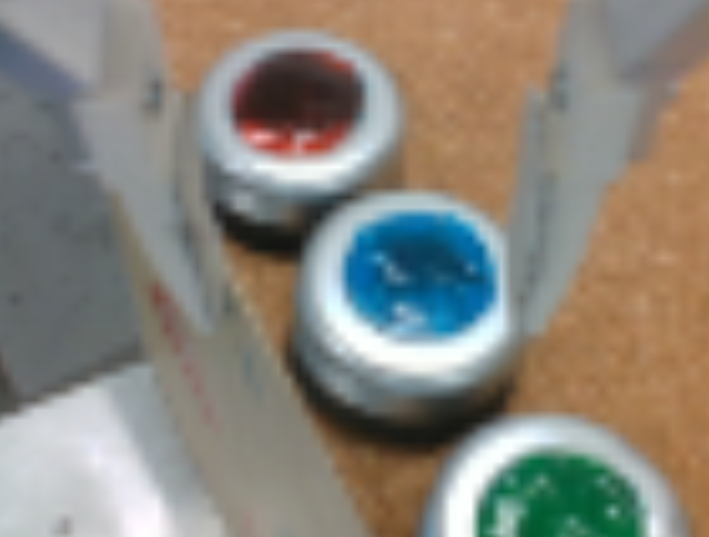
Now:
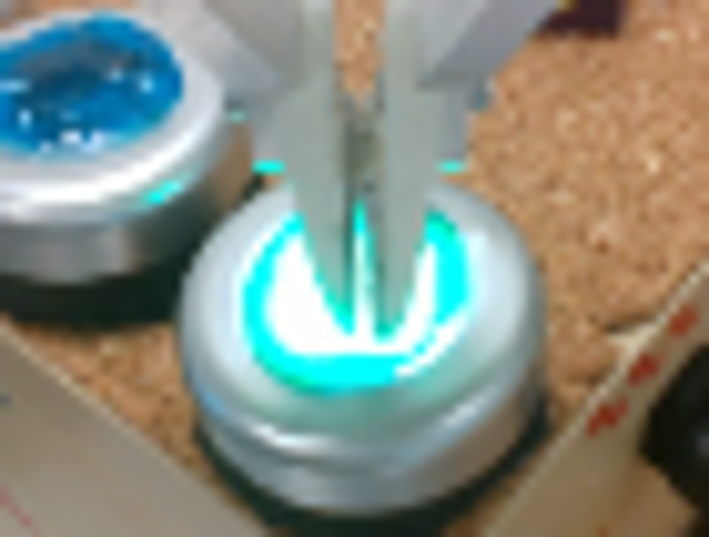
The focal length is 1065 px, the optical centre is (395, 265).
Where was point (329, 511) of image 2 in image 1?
out of view
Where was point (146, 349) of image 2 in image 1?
[390, 469]
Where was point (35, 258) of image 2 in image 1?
[344, 386]
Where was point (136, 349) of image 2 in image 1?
[382, 465]
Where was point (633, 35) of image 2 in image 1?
out of view
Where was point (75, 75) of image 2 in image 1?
[419, 262]
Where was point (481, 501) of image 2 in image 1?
out of view
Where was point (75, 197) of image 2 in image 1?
[389, 365]
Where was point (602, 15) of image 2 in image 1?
out of view
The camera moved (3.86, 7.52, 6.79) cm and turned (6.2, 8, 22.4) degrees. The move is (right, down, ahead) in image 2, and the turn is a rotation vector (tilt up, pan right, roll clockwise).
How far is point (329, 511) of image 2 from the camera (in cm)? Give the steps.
Match in image 1: out of view, so can't triangulate
Estimated depth ~ 18.3 cm
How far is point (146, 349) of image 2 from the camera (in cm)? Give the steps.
Match in image 1: (390, 469)
Lens distortion: small
Corrected for the turn = (390, 469) rotated by (-6.2, -8, -22.4) degrees = (346, 605)
Shift in y = 605 - 349 = 256 px
Pixels from centre = 605 - 265 = 340 px
Depth = (focal length * move down - pixels from centre * move ahead) / shift = (1065 * 7.52 - 340 * 6.79) / 256 = (8008.8 - 2308.6) / 256 = 5700.2 / 256 = 22.3 cm
